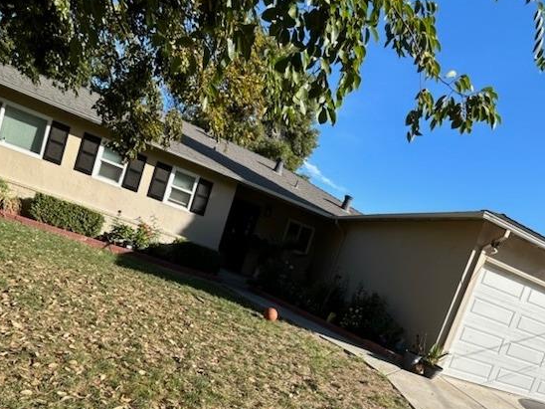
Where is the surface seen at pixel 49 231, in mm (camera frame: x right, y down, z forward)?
(-5769, 683, 12348)

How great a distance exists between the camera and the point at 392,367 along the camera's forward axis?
8570 mm

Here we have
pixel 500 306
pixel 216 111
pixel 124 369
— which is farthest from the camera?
pixel 500 306

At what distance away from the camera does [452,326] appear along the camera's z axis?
8.95 m

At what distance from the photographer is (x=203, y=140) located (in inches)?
701

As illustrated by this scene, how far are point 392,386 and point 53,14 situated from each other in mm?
7058

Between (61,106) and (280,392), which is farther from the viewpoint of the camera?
(61,106)

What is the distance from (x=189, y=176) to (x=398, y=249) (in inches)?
276

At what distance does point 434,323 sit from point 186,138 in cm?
1062

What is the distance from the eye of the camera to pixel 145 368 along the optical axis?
530cm

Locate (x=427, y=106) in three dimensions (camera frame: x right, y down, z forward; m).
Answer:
(1.05, -0.66, 3.00)

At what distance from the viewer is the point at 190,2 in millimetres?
5095

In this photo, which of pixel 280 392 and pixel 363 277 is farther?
pixel 363 277

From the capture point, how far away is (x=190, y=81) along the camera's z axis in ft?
20.5

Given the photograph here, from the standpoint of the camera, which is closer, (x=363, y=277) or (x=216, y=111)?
(x=216, y=111)

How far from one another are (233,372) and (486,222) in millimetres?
5870

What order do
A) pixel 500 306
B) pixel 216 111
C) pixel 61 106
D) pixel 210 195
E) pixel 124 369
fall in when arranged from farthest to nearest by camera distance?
pixel 210 195 → pixel 61 106 → pixel 500 306 → pixel 216 111 → pixel 124 369

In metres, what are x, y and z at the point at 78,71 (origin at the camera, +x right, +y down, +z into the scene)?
(-2.71, -1.87, 6.54)

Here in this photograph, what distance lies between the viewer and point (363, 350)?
9.33 metres

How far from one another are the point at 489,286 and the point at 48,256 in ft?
28.9

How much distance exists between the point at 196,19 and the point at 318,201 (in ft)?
45.8

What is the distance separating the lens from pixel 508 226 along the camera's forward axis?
851 cm

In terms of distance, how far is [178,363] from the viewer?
5684mm
